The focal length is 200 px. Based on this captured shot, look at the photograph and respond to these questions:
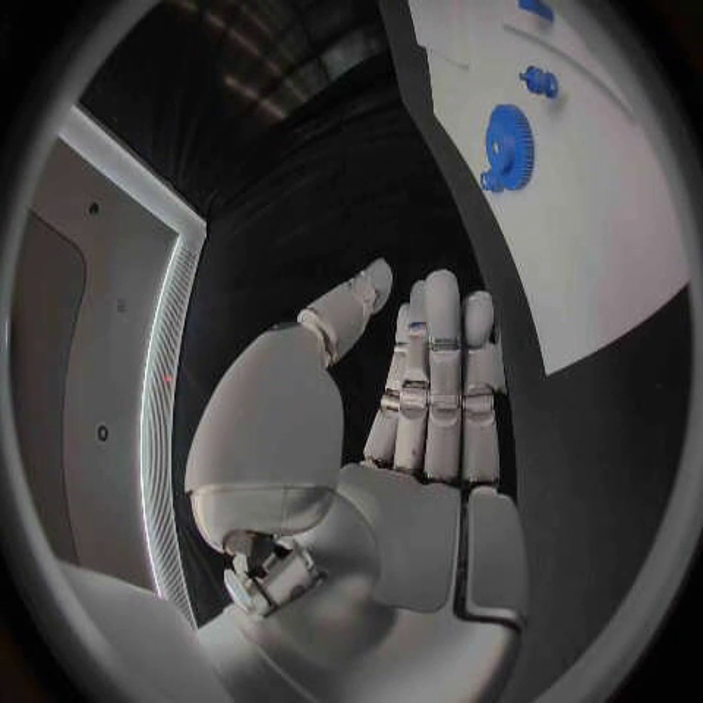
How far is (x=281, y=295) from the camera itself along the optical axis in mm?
949

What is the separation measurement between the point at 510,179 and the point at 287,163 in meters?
1.576

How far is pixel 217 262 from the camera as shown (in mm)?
1321

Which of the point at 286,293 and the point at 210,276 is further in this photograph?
the point at 210,276

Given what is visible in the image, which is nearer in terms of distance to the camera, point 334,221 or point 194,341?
point 334,221

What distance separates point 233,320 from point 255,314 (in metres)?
0.217

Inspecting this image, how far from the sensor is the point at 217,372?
1084mm

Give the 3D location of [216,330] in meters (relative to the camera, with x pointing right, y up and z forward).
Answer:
(-0.942, 0.116, 1.163)

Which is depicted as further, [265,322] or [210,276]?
[210,276]

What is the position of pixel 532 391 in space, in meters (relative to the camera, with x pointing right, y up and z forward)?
(0.218, -0.040, 0.183)

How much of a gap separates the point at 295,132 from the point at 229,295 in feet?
3.404

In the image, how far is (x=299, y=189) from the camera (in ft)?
3.451

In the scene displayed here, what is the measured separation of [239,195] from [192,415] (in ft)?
5.007

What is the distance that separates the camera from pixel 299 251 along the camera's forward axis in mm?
952

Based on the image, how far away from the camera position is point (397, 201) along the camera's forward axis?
2.533 feet

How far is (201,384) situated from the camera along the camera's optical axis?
1.157 metres

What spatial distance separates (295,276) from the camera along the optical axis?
933mm

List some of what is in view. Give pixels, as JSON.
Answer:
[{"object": "gear", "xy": [506, 142]}]
